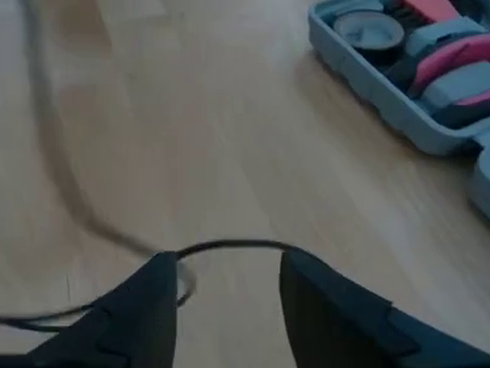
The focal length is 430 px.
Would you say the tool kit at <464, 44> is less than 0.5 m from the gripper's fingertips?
yes

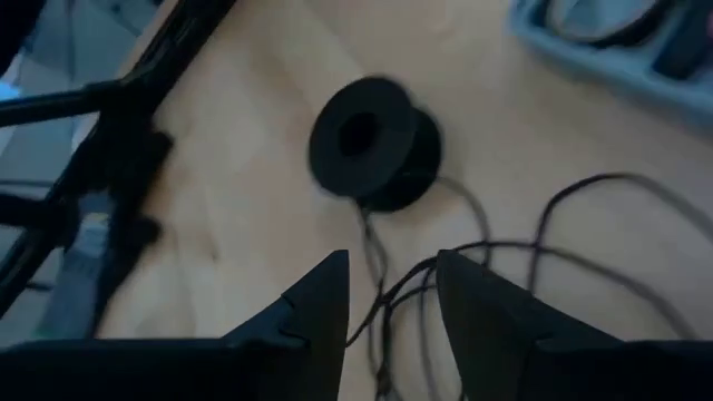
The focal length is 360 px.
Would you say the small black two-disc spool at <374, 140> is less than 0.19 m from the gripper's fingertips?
yes

